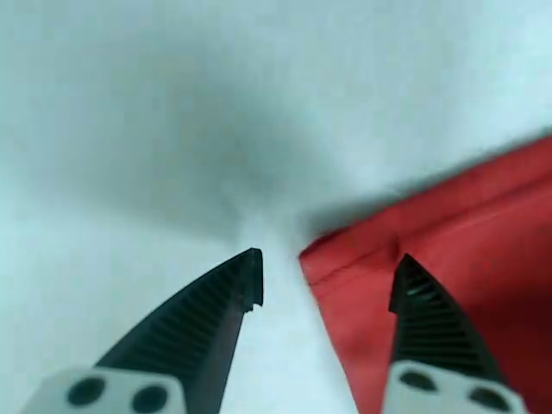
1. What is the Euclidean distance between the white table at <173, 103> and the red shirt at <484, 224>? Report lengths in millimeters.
About 117 millimeters.
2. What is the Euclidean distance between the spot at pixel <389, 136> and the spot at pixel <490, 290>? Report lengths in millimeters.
About 83 millimeters.
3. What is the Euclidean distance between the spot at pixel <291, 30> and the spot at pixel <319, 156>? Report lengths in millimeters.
About 38 millimeters.
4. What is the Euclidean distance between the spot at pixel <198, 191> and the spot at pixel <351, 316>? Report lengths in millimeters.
About 81 millimeters.
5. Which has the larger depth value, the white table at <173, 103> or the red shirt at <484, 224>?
The red shirt.
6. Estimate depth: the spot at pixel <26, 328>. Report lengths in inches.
About 5.9 inches.
